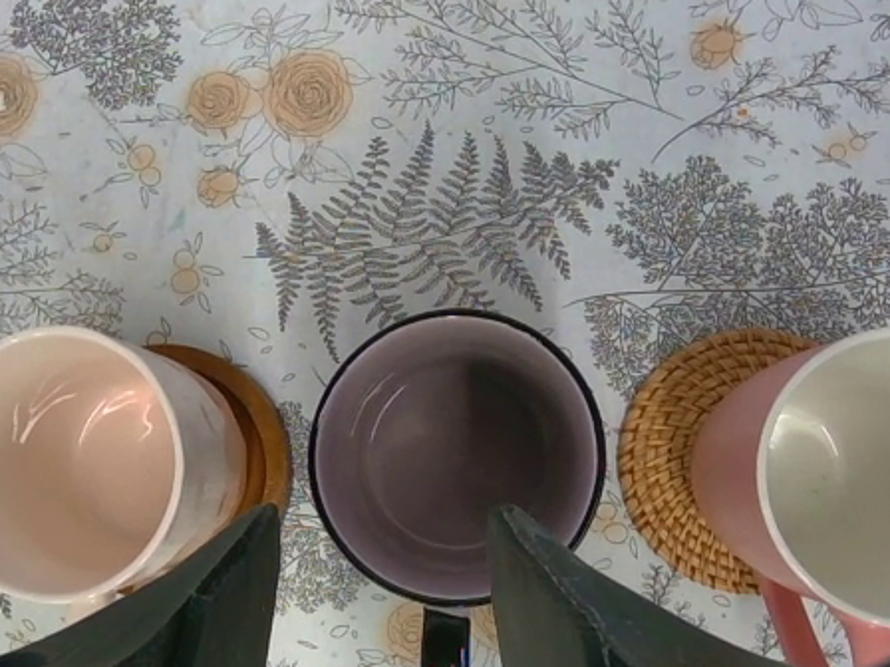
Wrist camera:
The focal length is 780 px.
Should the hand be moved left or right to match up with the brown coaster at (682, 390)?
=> right
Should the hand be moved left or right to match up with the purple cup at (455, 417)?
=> right
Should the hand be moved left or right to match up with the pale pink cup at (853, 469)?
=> right
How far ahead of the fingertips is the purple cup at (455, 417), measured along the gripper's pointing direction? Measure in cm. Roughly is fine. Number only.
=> 12
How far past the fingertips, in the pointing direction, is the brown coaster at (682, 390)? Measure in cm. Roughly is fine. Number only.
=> 13
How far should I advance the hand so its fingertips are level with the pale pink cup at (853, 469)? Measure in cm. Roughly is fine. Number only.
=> 9
